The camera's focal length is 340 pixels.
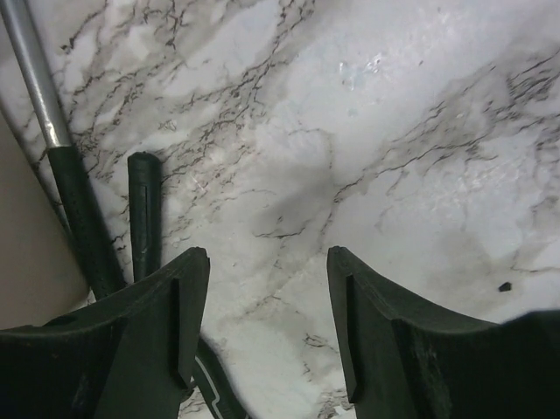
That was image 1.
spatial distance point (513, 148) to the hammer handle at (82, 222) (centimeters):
23.5
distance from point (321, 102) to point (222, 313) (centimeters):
13.8
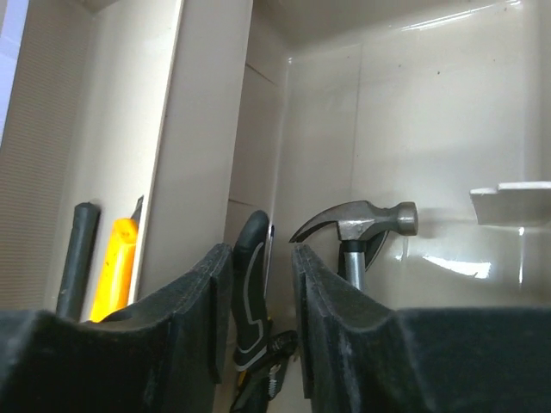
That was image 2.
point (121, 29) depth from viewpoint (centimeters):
22.4
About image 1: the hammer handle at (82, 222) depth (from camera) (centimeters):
20.0
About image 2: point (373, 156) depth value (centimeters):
24.7
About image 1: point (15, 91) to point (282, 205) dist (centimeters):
17.3
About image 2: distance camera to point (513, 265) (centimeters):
19.5
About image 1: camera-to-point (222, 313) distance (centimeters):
21.3
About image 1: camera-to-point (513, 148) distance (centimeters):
16.5
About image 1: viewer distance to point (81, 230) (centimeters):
20.0
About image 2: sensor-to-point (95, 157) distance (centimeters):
21.6
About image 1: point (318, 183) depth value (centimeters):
18.5
